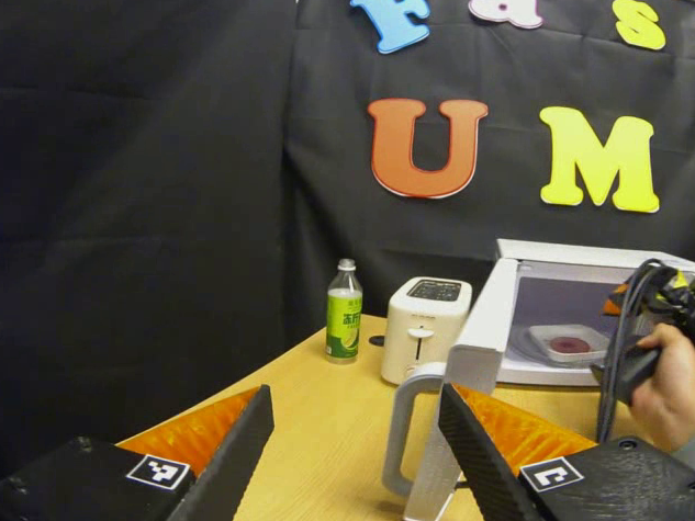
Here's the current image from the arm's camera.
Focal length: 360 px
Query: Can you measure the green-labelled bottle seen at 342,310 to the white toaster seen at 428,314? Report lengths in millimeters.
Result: 159 millimeters
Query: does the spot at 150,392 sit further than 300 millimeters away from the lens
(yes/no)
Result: yes
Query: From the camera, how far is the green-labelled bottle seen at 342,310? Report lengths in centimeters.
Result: 58.3 centimeters
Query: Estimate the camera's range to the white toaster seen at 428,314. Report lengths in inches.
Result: 19.1 inches
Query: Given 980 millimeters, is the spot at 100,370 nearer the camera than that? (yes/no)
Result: yes
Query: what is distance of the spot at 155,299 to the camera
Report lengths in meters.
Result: 0.712 meters
